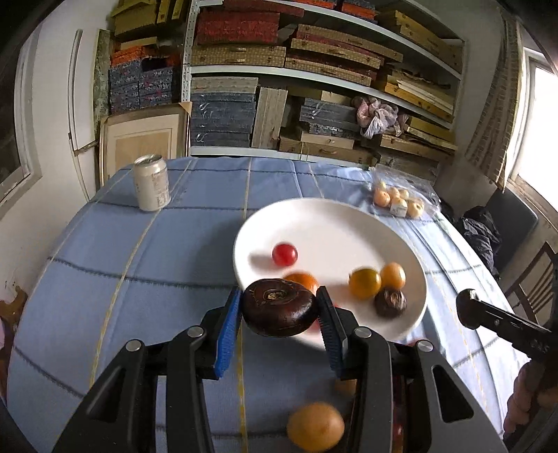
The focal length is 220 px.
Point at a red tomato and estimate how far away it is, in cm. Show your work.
Location: (285, 255)
Endpoints: (272, 254), (297, 254)
Size in pixels = 297 − 272 = 25 px
Real size ≈ 3.0 cm
Depth = focal length × real size / size in pixels = 220 × 3.0 / 25 = 26.4 cm
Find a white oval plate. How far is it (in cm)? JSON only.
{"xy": [336, 239], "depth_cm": 32.1}
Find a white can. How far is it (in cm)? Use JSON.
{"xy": [150, 169], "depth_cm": 28.4}
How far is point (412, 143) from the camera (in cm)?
110.4
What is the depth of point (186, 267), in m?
0.251
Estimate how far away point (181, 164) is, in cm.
48.2
